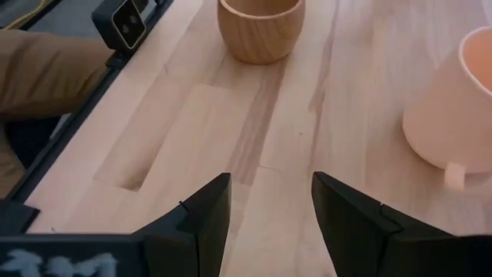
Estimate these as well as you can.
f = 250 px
For someone being photographed and looking back at this camera, is the mug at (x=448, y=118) on their right or left?
left
If a tool sweeps the mug rightward in the camera image, does the mug get closer to the wooden cup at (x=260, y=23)?
no
